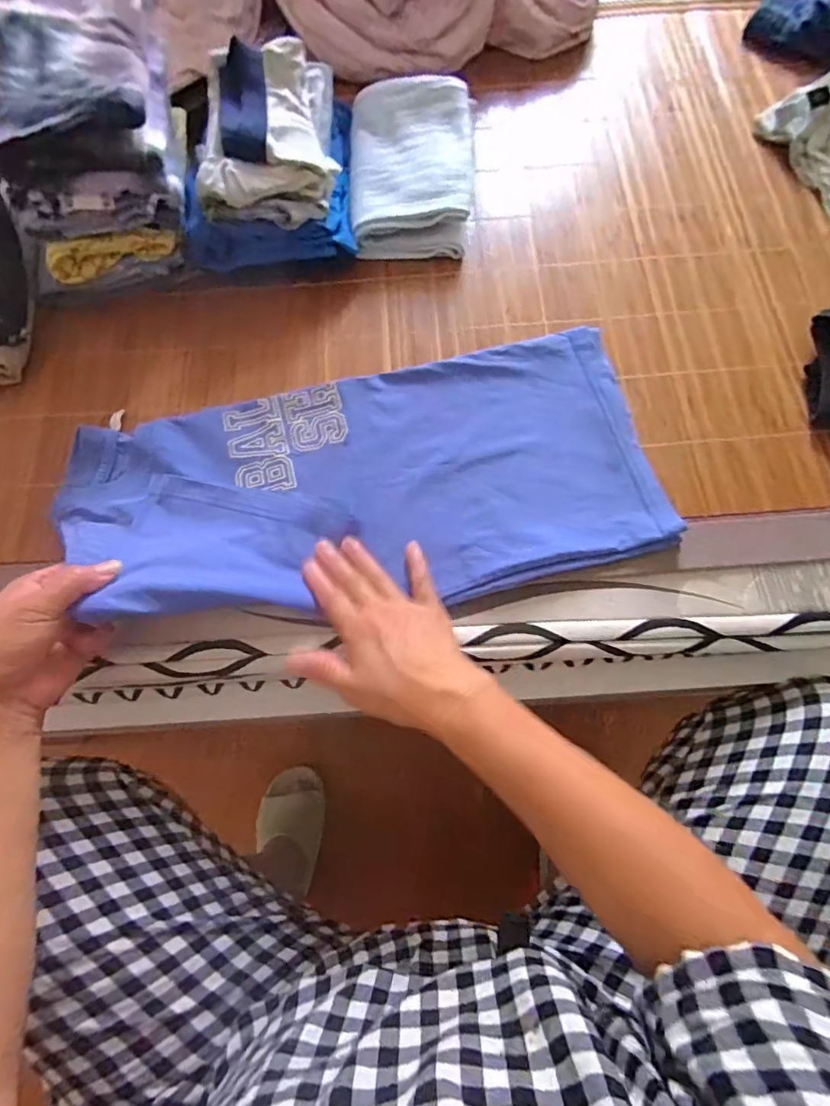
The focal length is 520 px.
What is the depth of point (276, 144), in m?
0.462
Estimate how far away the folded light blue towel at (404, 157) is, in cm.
54.4
